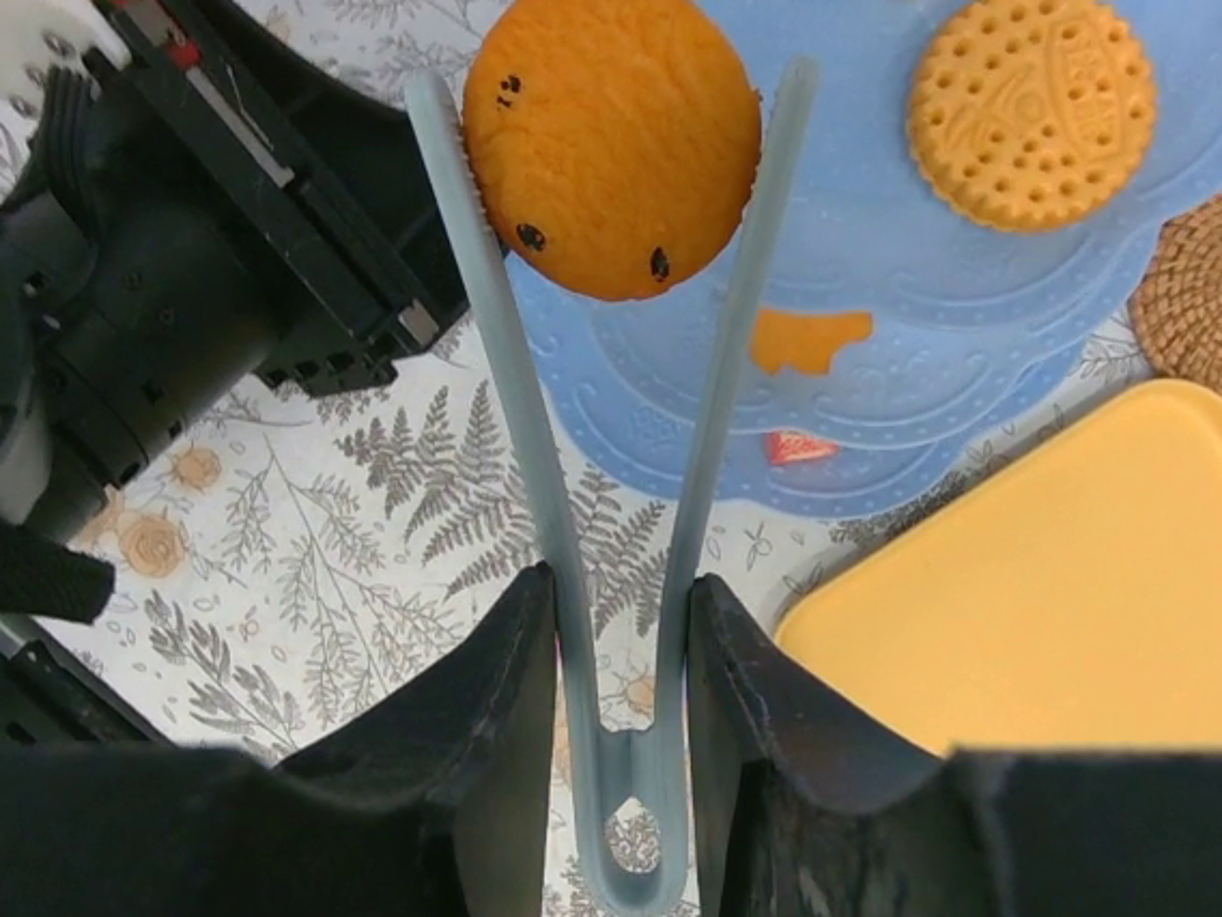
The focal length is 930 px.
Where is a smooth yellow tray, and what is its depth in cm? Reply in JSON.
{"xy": [1111, 610], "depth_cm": 38.9}
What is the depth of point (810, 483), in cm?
38.1
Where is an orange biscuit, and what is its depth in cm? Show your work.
Location: (1033, 93)
Opposite edges: (943, 196), (1119, 20)
Size in the image = √((1119 - 943)² + (196 - 20)²) = 249 px
Physical size ≈ 4.7 cm
Distance from the camera = focal length · physical size / size in the image = 930 · 4.7 / 249 = 17.6 cm
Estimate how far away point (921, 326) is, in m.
0.190
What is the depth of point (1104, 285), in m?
0.197
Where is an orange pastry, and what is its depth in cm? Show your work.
Location: (609, 100)
Opposite edges: (491, 32), (731, 235)
Size in the image = √((731 - 491)² + (235 - 32)²) = 314 px
Physical size ≈ 4.1 cm
Distance from the camera = focal length · physical size / size in the image = 930 · 4.1 / 314 = 12.1 cm
